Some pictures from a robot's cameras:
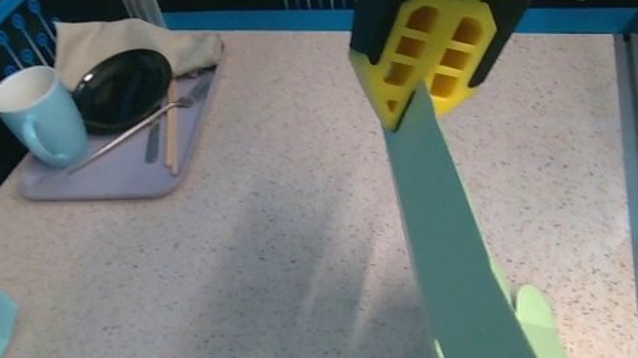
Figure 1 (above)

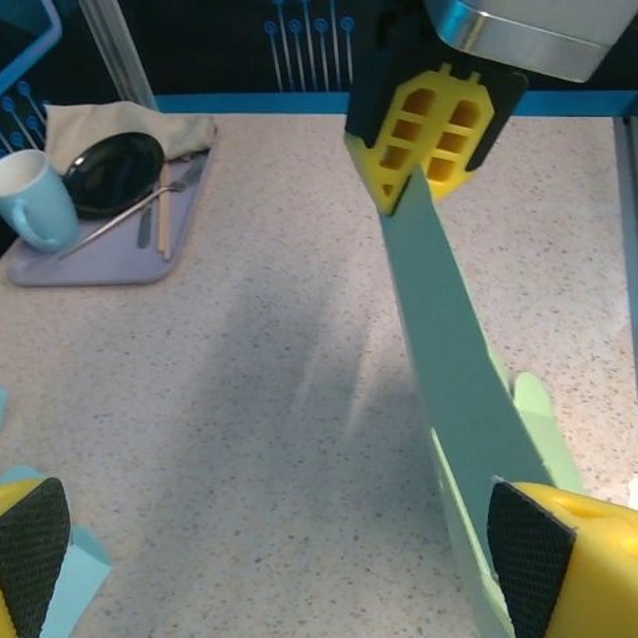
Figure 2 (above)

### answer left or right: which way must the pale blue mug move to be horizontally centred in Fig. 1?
right

